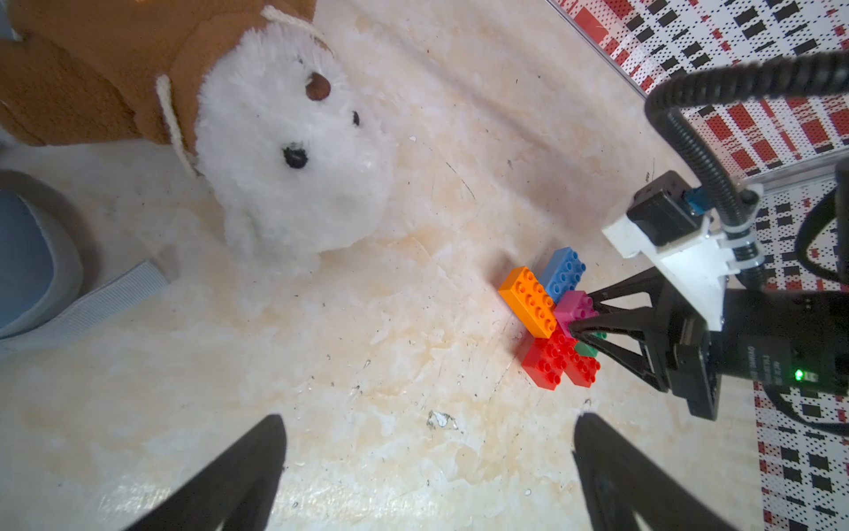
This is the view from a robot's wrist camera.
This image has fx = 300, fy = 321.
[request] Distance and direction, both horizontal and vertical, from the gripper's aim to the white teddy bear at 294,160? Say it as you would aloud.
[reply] Left seven centimetres, up six centimetres.
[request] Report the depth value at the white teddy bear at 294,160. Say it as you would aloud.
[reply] Sixteen centimetres.
